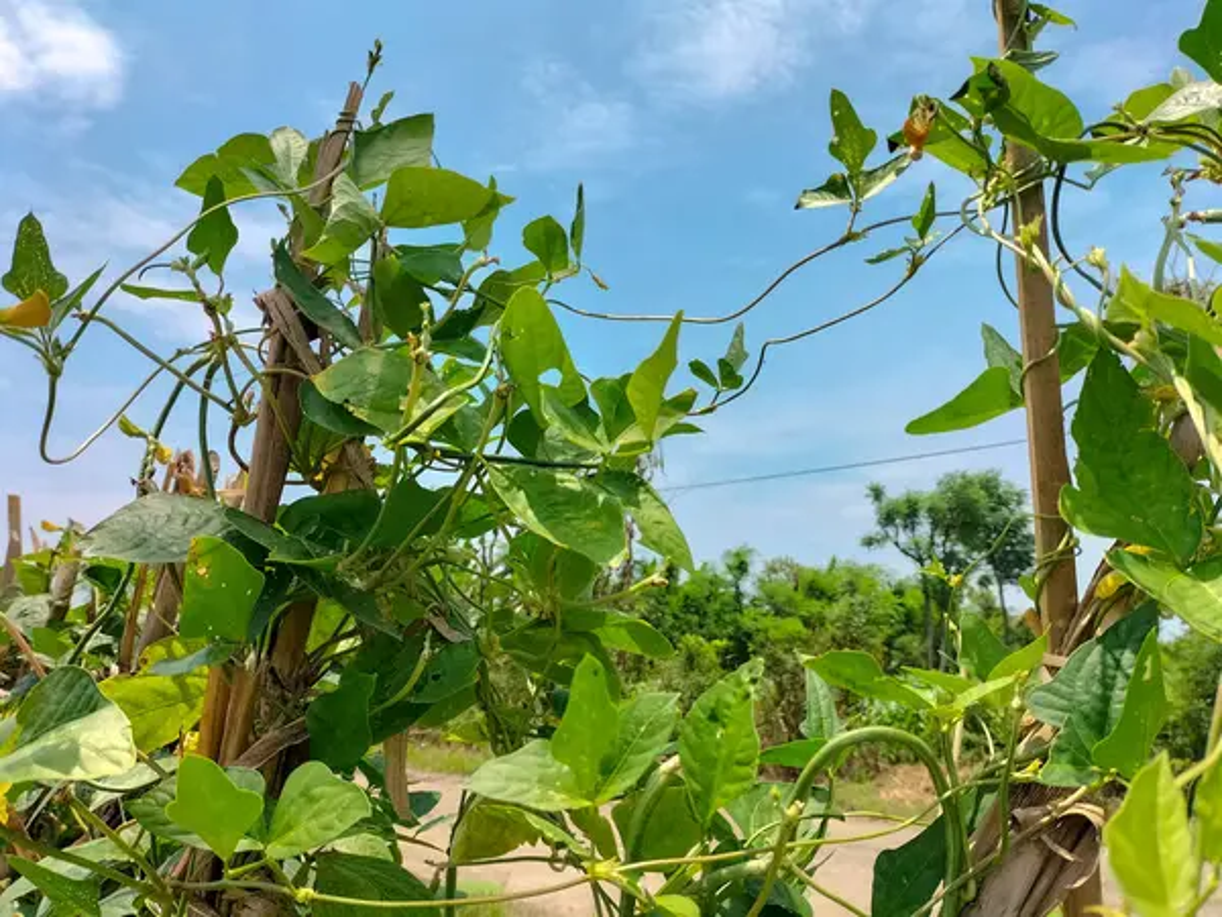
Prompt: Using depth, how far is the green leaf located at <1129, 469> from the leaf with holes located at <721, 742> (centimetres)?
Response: roughly 27.7 cm

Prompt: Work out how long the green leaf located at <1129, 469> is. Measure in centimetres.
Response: roughly 12.4 cm

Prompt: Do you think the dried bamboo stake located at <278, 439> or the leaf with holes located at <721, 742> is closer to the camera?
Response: the leaf with holes

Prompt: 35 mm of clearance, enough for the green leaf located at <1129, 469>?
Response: nope

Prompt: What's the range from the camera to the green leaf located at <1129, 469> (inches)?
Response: roughly 31.3 in

